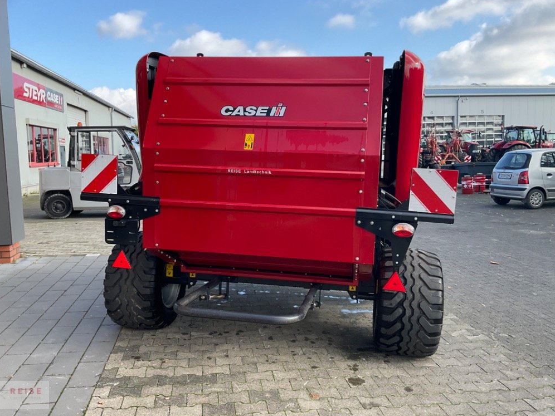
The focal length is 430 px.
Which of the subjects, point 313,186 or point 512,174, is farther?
point 512,174

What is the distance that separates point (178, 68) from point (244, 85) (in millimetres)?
578

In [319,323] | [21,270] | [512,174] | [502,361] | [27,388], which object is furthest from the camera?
[512,174]

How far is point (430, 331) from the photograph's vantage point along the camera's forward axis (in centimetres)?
349

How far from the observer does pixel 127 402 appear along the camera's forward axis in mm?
2963

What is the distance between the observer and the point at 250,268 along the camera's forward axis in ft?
12.3

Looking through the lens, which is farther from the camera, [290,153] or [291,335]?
[291,335]

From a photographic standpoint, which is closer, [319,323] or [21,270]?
[319,323]

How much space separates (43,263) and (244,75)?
4.99 metres

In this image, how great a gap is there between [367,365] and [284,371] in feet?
2.28

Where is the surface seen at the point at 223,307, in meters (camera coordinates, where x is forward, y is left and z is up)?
(4.94, 0.61, -1.13)

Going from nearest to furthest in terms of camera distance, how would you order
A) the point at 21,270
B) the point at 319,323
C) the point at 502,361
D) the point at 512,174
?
1. the point at 502,361
2. the point at 319,323
3. the point at 21,270
4. the point at 512,174

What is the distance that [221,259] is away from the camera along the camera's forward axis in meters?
3.62

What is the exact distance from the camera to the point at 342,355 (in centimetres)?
375

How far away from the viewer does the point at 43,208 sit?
11701 millimetres

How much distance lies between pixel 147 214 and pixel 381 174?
7.27 feet

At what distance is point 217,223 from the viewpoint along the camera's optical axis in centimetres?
336

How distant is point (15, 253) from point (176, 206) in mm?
4707

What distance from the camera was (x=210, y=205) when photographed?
3.32 meters

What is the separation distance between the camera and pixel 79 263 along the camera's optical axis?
6693 mm

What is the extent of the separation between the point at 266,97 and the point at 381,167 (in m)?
1.57

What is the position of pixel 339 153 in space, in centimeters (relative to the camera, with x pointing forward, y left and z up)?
(311, -44, 39)

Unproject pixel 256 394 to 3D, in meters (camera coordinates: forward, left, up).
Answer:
(3.10, 0.15, -1.33)
